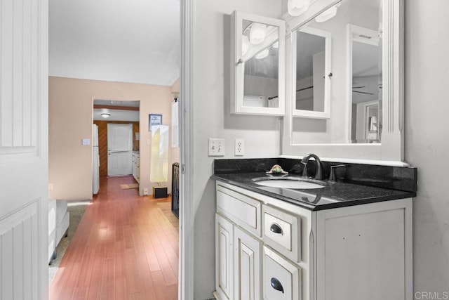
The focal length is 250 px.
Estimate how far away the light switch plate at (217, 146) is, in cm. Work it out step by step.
Opposite edges: (216, 138), (216, 156)
Real size ~ 12.5 cm
Size in the image = 156 - 138 = 18 px
Distance from the camera = focal length * real size / size in the image = 250 * 12.5 / 18 = 173.6 cm
